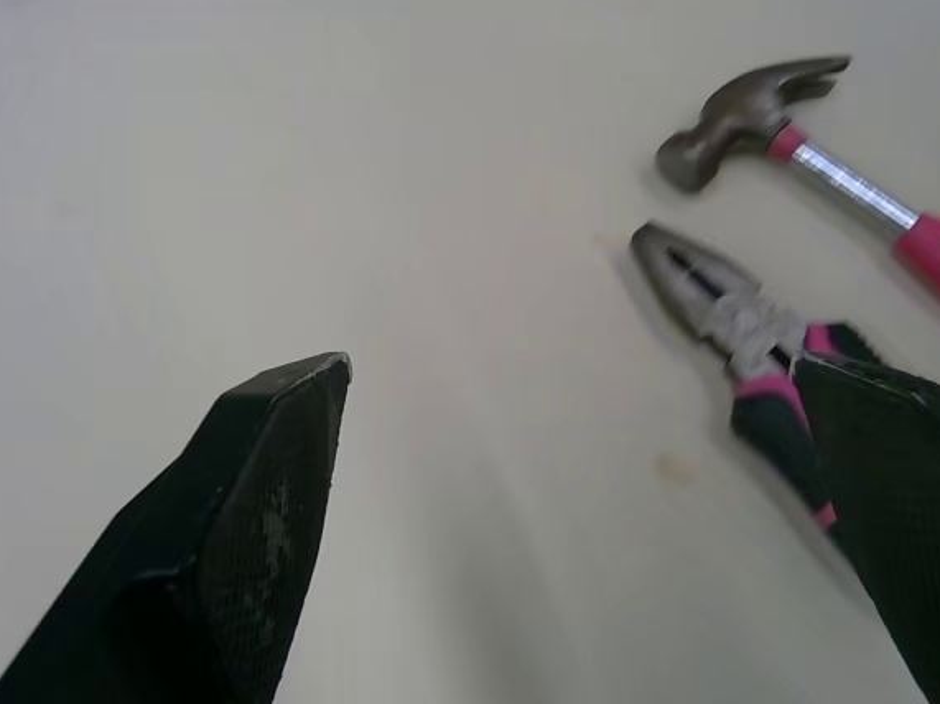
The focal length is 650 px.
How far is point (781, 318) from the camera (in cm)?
20.5
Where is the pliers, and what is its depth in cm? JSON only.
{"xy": [715, 300], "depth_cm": 20.8}
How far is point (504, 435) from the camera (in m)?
0.203
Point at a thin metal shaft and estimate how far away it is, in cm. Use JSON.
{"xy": [814, 160], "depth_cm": 22.4}
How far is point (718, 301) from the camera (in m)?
0.206
